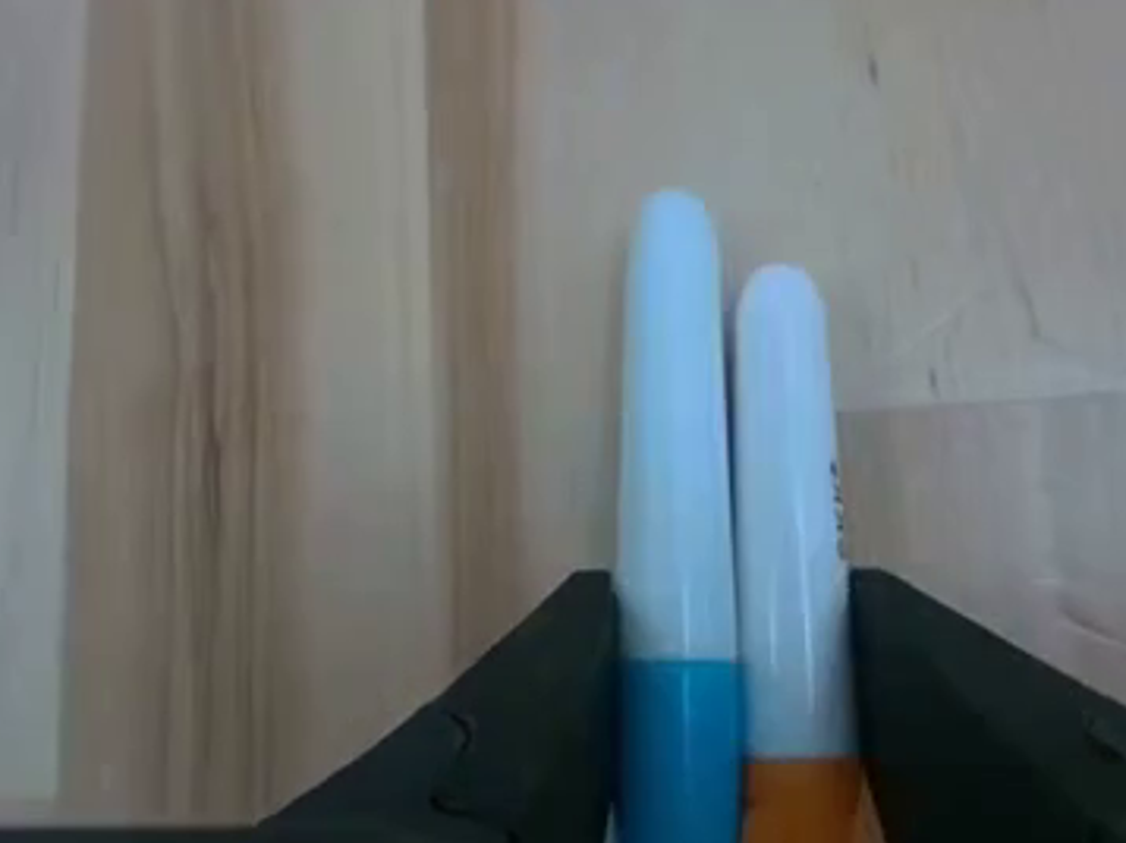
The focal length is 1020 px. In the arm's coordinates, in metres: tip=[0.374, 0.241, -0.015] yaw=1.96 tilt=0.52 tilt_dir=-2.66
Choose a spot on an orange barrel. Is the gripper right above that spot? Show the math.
Orange barrel: pixel (794, 806)
Spot straight below the gripper: (732, 605)
Gap right in the picture ≈ 0.005 m
Gap up in the picture ≈ -0.017 m
Picture right, in the arm's axes = (cos(yaw), sin(yaw)) = (cos(1.96), sin(1.96)) = (-0.379, 0.925)
Picture up, in the arm's axes = (-sin(yaw), cos(yaw)) = (-0.925, -0.379)
Move = gap right · picture right + gap up · picture up = 0.005 · (-0.379, 0.925) + (-0.017) · (-0.925, -0.379) = (0.014, 0.011) m
Target = tip + move = (0.374, 0.241) + (0.014, 0.011) = (0.388, 0.252) m
Length of the move = √(0.014² + 0.011²) = 0.018 m
Lined up (within 0.02 m)? 0.018 < 0.02, so yes
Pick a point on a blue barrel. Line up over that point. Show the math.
Blue barrel: pixel (684, 740)
Spot straight below the gripper: (732, 605)
Gap right in the picture ≈ -0.005 m
Gap up in the picture ≈ -0.012 m
Picture right, in the arm's axes = (cos(yaw), sin(yaw)) = (cos(1.96), sin(1.96)) = (-0.379, 0.925)
Picture up, in the arm's axes = (-sin(yaw), cos(yaw)) = (-0.925, -0.379)
Move = gap right · picture right + gap up · picture up = -0.005 · (-0.379, 0.925) + (-0.012) · (-0.925, -0.379) = (0.013, 0.000) m
Target = tip + move = (0.374, 0.241) + (0.013, 0.000) = (0.387, 0.241) m
Length of the move = √(0.013² + 0.000²) = 0.013 m
Lined up before the move (within 0.02 m)? 0.013 < 0.02, so yes
